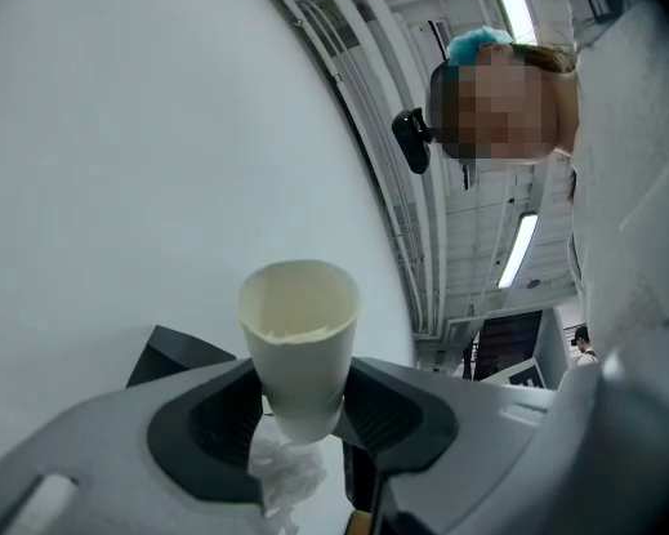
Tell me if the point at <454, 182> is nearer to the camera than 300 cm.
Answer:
Yes.
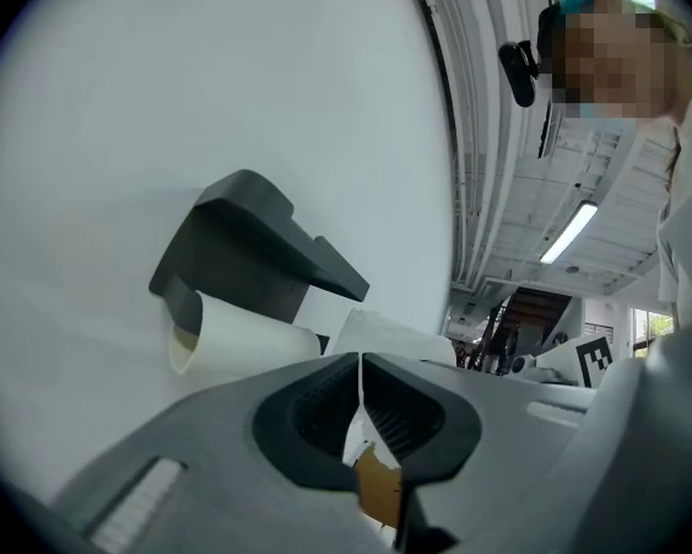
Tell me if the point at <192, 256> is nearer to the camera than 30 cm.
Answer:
Yes.
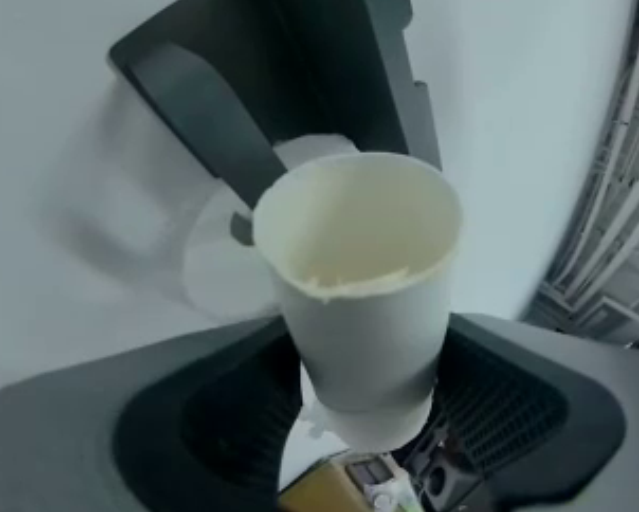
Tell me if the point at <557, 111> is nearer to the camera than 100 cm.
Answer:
Yes.
